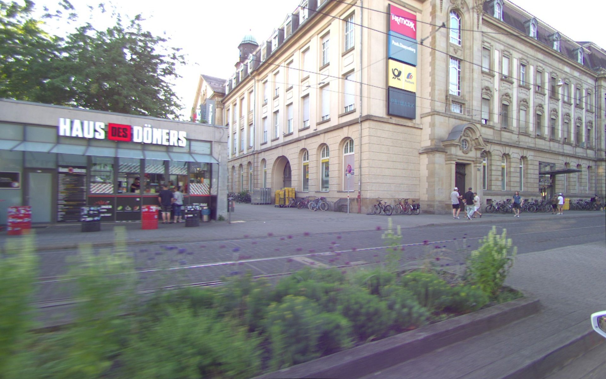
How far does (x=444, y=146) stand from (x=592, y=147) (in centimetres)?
3245

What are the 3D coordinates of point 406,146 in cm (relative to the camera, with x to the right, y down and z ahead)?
(809, -350, 2470)

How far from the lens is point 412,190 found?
25.0 metres

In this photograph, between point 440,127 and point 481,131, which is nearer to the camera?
point 440,127

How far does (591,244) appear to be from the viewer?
27.6ft

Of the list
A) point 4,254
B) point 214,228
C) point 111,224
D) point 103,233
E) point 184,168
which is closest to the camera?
point 4,254

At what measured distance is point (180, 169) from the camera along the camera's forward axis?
15156 mm

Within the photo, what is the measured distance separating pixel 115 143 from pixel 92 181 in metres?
1.82

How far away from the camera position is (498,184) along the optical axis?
1181 inches

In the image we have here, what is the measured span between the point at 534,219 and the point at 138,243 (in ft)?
62.3

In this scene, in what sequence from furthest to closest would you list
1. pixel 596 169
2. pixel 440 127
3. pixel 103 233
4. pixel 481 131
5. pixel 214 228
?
pixel 596 169 → pixel 481 131 → pixel 440 127 → pixel 214 228 → pixel 103 233

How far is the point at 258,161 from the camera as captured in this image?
4038 centimetres

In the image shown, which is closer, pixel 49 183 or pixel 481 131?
pixel 49 183

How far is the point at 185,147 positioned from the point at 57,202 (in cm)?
555

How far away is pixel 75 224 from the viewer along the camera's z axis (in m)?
12.0

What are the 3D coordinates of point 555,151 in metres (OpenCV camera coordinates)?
(29.28, -4.52, 36.30)

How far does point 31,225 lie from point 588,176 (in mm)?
56475

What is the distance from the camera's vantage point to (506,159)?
3109cm

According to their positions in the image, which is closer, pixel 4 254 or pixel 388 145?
pixel 4 254

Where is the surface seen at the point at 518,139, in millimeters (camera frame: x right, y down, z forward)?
(21832, -5177, 31869)

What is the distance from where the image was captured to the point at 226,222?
1344 centimetres

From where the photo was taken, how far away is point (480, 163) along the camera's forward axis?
27.3 metres

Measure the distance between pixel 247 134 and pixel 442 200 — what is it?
28.5m
